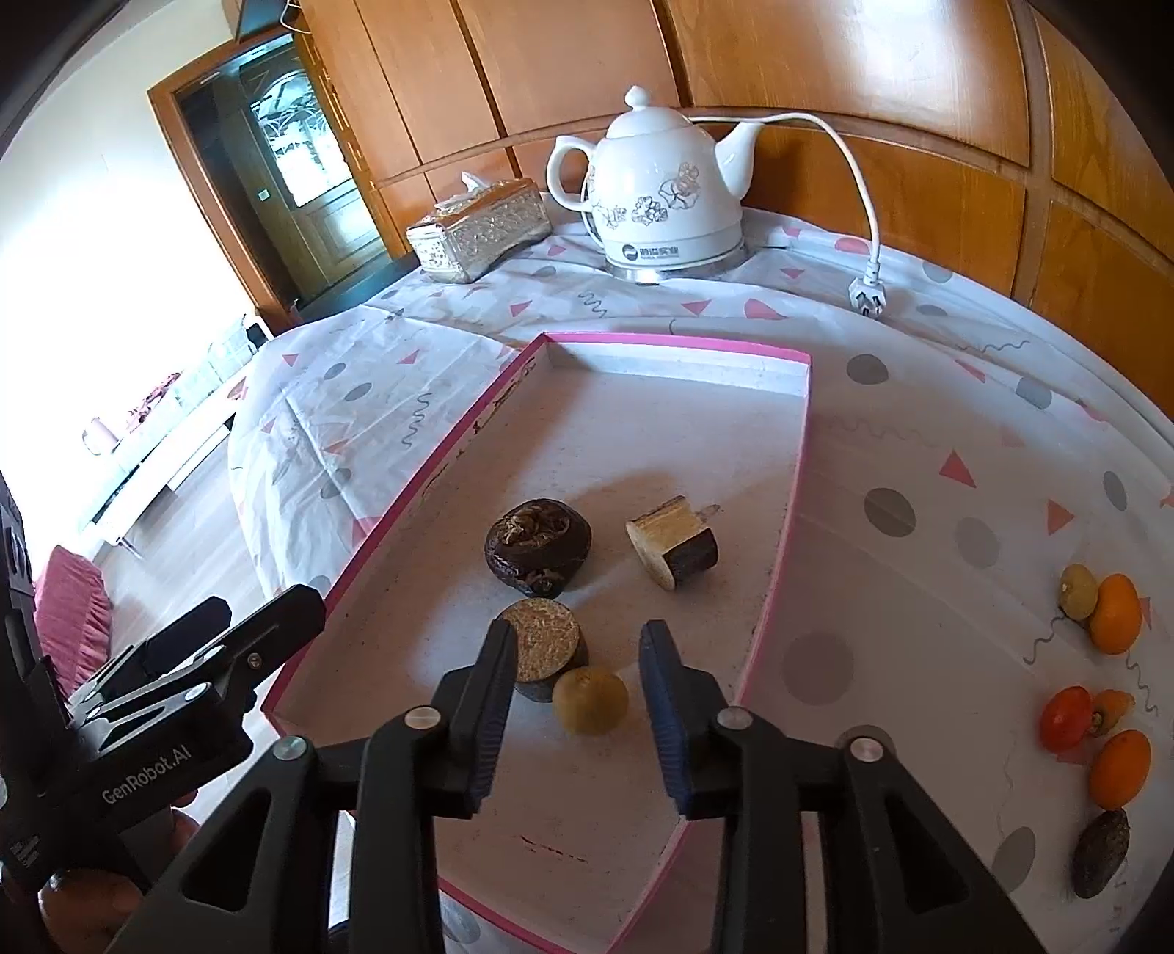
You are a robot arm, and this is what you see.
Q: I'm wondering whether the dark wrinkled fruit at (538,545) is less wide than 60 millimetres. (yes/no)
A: Yes.
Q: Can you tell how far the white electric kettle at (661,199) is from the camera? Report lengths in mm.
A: 313 millimetres.
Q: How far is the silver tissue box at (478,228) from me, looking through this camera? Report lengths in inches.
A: 19 inches.
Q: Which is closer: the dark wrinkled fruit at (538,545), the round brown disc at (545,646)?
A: The round brown disc.
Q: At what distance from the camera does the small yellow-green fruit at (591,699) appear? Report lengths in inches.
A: 6 inches.
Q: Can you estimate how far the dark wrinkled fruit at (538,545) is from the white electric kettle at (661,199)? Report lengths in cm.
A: 32 centimetres.
